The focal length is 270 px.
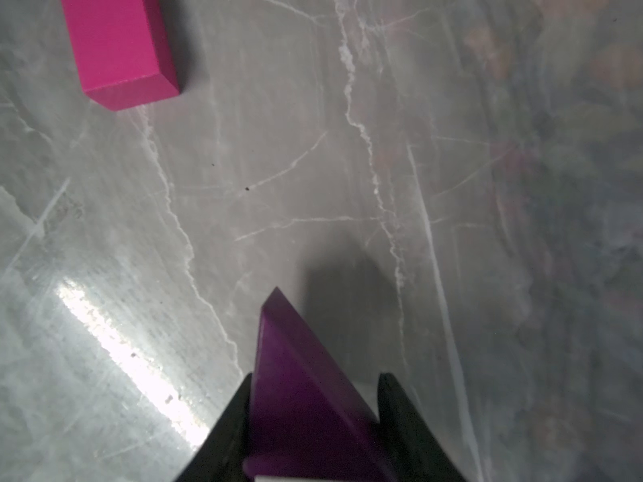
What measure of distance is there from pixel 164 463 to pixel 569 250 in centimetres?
19.3

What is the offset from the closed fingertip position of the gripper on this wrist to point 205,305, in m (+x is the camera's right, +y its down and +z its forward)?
(-0.042, -0.025, 0.013)

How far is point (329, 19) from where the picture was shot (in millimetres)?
115

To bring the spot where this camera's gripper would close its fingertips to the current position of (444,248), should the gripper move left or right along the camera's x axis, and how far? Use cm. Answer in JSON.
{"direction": "right", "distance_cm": 5.8}

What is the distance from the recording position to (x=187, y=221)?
0.355 ft

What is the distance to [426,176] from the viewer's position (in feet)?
0.395

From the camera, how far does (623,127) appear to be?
132 mm

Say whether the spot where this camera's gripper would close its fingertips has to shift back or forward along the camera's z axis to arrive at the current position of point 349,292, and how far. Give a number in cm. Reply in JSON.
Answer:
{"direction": "forward", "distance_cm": 2.1}

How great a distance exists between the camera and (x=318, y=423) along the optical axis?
7.3cm

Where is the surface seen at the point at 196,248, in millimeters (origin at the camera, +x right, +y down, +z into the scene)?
(-52, 3, 109)

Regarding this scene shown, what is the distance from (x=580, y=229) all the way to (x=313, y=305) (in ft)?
0.407

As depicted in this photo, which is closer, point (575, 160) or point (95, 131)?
point (95, 131)

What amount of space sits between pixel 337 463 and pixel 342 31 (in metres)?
0.146

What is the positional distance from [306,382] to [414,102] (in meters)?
0.112

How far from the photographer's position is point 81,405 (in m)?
0.103

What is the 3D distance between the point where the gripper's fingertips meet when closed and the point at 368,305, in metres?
0.041

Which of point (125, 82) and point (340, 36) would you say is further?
point (340, 36)

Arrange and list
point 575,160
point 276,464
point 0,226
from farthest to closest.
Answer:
point 575,160 > point 0,226 > point 276,464

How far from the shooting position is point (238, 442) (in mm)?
71

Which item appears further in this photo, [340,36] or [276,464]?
[340,36]

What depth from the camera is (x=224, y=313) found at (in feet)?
0.360

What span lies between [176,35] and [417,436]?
0.156m

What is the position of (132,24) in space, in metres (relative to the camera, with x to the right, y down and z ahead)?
(-0.067, -0.071, 0.090)

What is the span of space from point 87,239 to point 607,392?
233 mm

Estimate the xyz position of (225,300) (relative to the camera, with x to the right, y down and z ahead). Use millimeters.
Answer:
(-40, 23, 110)

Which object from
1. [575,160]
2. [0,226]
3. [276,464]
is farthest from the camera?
[575,160]

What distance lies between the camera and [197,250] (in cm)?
10.9
